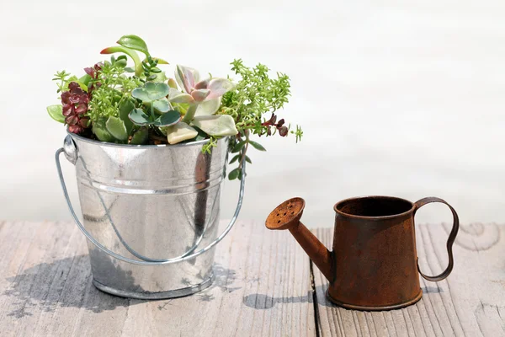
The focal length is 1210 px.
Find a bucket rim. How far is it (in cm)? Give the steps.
Position in the image: (137, 146)
Endpoints: (66, 132), (226, 137)
Size in pixels = sqrt((226 - 66)^2 + (137 - 132)^2) = 160 px
Actual size ≈ 10.5 cm
Distance from the camera = focal length * actual size / size in pixels = 1210 * 10.5 / 160 = 79.4 cm
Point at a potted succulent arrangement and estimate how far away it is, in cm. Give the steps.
Position in the image: (158, 162)
Endpoints: (125, 296), (183, 68)
Size in pixels = sqrt((183 - 125)^2 + (296 - 68)^2) = 235 px
Actual size ≈ 15.4 cm
Distance from the camera = focal length * actual size / size in pixels = 1210 * 15.4 / 235 = 79.3 cm
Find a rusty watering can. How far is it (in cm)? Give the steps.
Position in the image: (368, 250)
Endpoints: (267, 221), (449, 274)
Size in pixels = sqrt((449 - 267)^2 + (274 - 221)^2) = 190 px
Actual size ≈ 12.2 cm
Distance from the camera = focal length * actual size / size in pixels = 1210 * 12.2 / 190 = 77.7 cm
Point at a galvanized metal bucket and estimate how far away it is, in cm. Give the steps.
Position in the image: (150, 213)
Endpoints: (74, 134), (202, 287)
Size in pixels = sqrt((202 - 74)^2 + (287 - 134)^2) = 199 px
Actual size ≈ 13.3 cm
Distance from the camera = focal length * actual size / size in pixels = 1210 * 13.3 / 199 = 80.9 cm
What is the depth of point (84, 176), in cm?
81.2
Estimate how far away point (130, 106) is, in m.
0.779
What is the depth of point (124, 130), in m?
0.775
